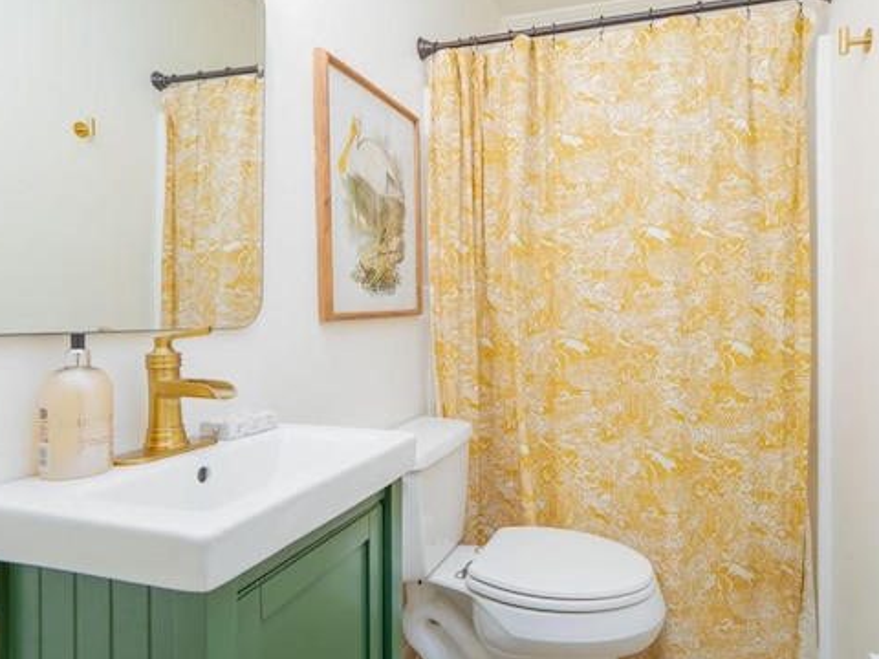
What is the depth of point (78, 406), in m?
0.721
